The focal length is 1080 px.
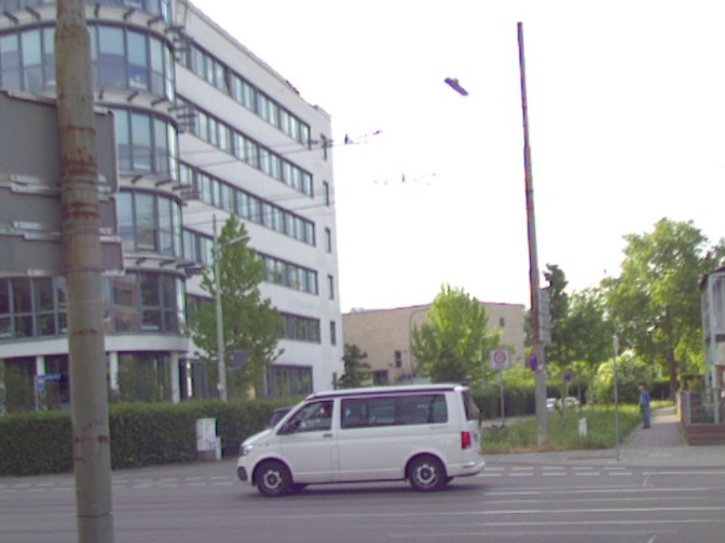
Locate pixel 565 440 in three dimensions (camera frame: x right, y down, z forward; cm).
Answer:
(599, 488, 3184)

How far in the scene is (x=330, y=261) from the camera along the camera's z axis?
74362 millimetres

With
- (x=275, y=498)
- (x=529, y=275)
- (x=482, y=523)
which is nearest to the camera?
(x=482, y=523)

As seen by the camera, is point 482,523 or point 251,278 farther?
point 251,278

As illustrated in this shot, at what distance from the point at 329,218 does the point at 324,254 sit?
321 cm

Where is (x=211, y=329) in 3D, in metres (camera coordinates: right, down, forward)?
(-5.86, 2.17, 41.53)

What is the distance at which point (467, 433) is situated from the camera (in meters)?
19.6

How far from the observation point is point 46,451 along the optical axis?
3132 centimetres

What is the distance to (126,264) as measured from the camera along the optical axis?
9.99 m

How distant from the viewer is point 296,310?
6633cm

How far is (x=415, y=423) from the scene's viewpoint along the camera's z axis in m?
19.9

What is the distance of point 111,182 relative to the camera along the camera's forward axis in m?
9.91

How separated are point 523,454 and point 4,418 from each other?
19143 millimetres

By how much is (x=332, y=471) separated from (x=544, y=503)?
4.70 m

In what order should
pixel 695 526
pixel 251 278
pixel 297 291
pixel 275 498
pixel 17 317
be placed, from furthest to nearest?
pixel 297 291 > pixel 17 317 > pixel 251 278 > pixel 275 498 > pixel 695 526

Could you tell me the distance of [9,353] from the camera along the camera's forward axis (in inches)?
1618

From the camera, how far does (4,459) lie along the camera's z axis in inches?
1240

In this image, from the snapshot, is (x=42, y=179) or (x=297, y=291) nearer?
(x=42, y=179)

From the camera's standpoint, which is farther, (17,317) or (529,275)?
(17,317)

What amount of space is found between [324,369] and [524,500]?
53.4 meters

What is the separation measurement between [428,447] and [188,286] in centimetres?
3303

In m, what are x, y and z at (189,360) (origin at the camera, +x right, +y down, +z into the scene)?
(-8.24, 4.08, 50.47)

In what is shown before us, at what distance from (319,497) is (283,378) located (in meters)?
42.9
